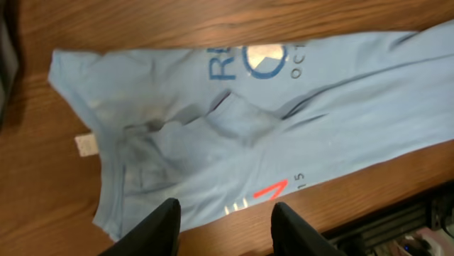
Please estimate the fingertips' distance from the shirt at (248, 128). Give it in inches.
Answer:
Approx. 9 inches
How far ahead, along the approach direction, is the white tag at (86, 145) from the gripper fingers? Give it in inches.
Answer:
Approx. 7 inches
What's the lateral misalignment of the white tag at (86, 145) relative to the jaws? Give it in inches.
Answer:
7 inches to the left
